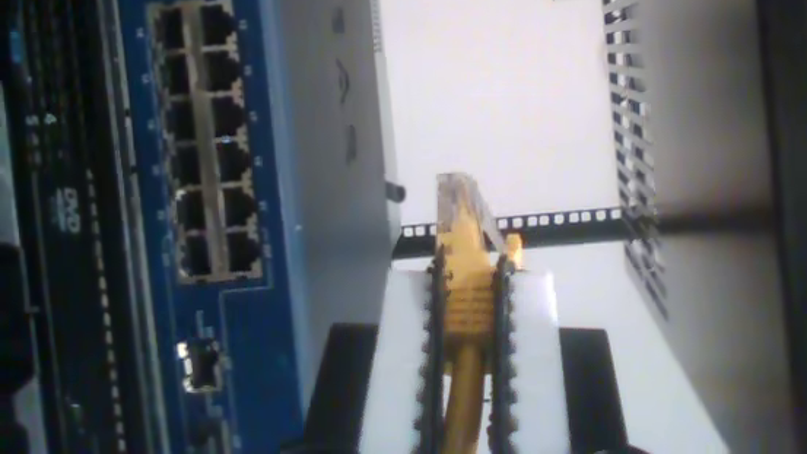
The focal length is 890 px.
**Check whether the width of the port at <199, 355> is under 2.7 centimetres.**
yep

